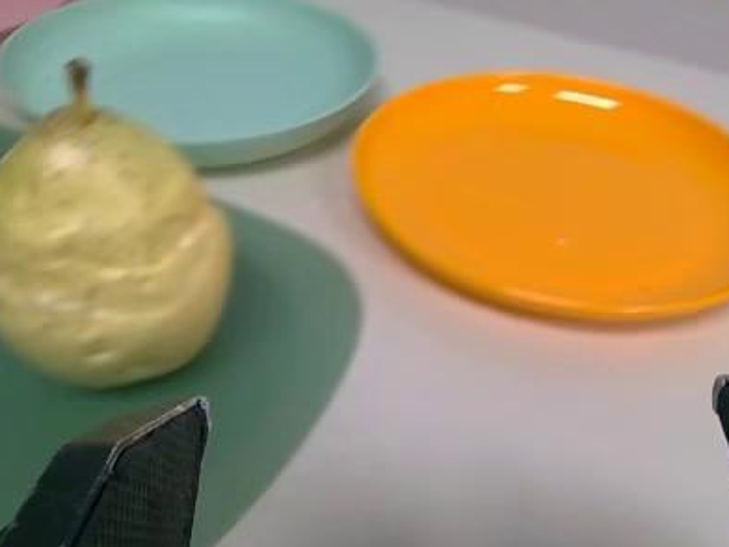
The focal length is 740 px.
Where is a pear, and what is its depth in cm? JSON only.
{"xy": [99, 246], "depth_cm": 19.0}
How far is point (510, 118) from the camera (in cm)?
37.9
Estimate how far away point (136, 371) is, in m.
0.216
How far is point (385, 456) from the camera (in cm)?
22.1
